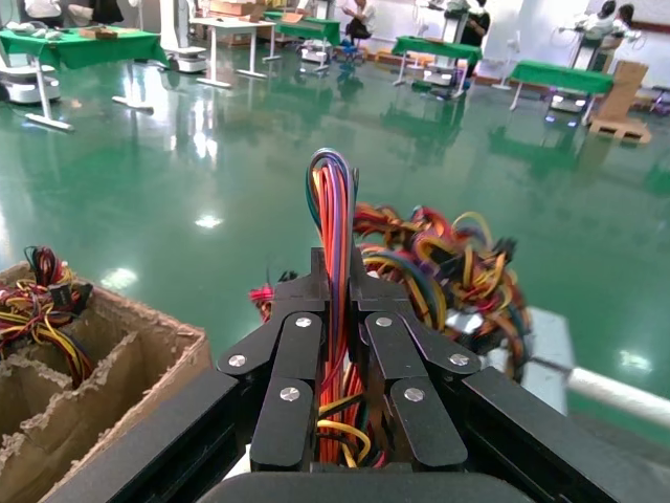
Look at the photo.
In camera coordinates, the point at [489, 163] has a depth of 3.88 m.
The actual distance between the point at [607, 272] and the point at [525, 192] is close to 1.01 m.
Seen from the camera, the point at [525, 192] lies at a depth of 3.45 m.
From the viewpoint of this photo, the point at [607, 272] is 2.62 m away.
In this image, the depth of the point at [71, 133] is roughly 3.41 m.
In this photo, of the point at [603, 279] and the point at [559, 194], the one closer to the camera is the point at [603, 279].
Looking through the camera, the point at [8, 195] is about 2.52 m away.
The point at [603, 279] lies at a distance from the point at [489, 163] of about 1.60 m.
